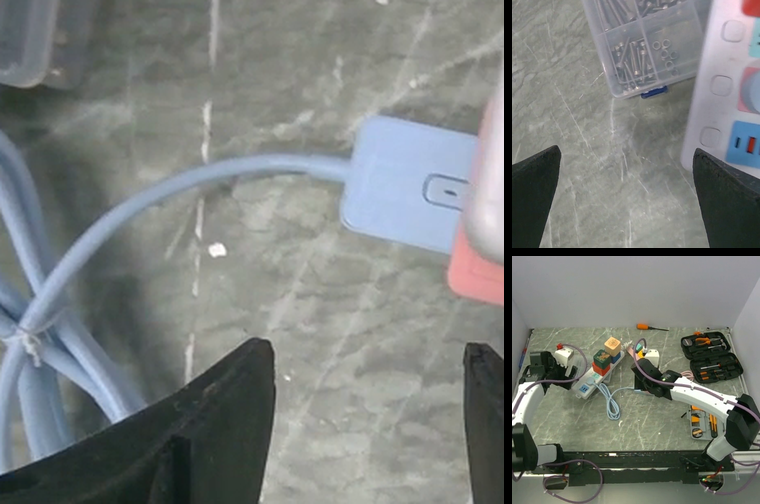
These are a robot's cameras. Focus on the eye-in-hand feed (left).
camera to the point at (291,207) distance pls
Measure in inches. approximately 11.6 inches
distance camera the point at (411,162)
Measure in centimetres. approximately 24.9 centimetres
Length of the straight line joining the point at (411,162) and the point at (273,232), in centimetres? approximately 7.1 centimetres
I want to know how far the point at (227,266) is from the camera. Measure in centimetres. approximately 30.4 centimetres
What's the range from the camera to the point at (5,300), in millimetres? approximately 282 millimetres
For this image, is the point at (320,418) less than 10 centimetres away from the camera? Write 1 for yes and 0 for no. 0
